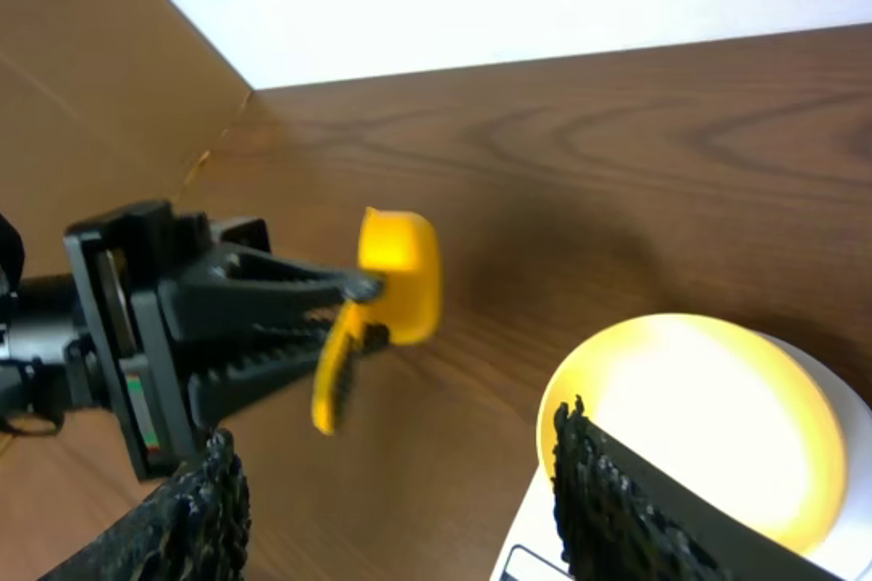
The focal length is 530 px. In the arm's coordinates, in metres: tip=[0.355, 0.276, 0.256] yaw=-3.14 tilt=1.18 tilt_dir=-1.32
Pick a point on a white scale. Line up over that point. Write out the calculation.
White scale: pixel (858, 551)
Spot straight below the gripper: below the picture
Offset right in the picture ≈ 0.096 m
Offset up in the picture ≈ 0.021 m
Picture right, in the arm's axes = (cos(yaw), sin(yaw)) = (cos(-3.14), sin(-3.14)) = (-1.000, -0.002)
Picture up, in the arm's axes = (-sin(yaw), cos(yaw)) = (0.002, -1.000)
Move = offset right × picture right + offset up × picture up = 0.096 × (-1.000, -0.002) + 0.021 × (0.002, -1.000) = (-0.096, -0.021) m
Target = tip + move = (0.355, 0.276) + (-0.096, -0.021) = (0.259, 0.255) m
Distance to move = √((-0.096)² + (-0.021)²) = 0.098 m
Lined up already (within 0.02 m)? 0.098 ≥ 0.02, so no
